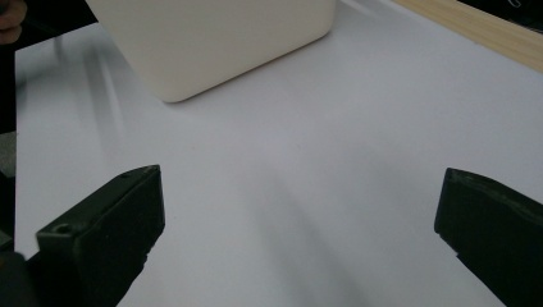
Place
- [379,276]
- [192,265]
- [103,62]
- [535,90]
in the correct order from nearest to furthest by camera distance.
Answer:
[379,276], [192,265], [535,90], [103,62]

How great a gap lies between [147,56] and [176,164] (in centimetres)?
10.4

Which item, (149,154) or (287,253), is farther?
(149,154)

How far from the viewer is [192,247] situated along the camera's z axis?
21.8 centimetres

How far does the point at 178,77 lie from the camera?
11.31 inches

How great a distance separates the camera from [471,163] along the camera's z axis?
0.750ft

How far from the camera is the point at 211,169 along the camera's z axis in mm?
260

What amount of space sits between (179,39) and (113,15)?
0.182ft

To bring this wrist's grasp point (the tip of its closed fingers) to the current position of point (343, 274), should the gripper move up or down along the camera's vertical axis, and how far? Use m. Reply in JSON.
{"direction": "down", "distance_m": 0.077}

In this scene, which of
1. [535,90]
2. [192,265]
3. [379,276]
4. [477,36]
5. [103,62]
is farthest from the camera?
[103,62]

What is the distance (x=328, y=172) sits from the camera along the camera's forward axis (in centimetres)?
24.1

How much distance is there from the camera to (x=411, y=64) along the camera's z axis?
1.009ft

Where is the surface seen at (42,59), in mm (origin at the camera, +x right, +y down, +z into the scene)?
(-345, -142, 417)

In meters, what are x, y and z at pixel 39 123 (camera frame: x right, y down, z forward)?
(-0.279, -0.036, 0.332)

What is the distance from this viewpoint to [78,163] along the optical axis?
0.288 metres

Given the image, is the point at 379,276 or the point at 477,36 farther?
the point at 477,36

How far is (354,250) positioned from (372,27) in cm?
28.9

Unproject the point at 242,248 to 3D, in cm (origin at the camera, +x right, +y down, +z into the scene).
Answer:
(-2.2, 7.3, 21.2)

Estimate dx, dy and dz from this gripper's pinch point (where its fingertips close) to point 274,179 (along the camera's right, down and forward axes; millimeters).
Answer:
(-6, 17, 131)

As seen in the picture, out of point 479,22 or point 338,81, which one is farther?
point 479,22

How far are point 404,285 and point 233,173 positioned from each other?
0.515 feet

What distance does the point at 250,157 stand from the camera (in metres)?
0.262

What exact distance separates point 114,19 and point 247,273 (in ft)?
0.743

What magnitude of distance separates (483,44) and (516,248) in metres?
0.380

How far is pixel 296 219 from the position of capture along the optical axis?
22.0 centimetres

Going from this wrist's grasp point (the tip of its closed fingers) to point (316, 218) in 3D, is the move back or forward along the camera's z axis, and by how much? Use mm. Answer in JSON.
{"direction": "forward", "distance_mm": 106}

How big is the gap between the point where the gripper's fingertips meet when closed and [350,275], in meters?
0.119
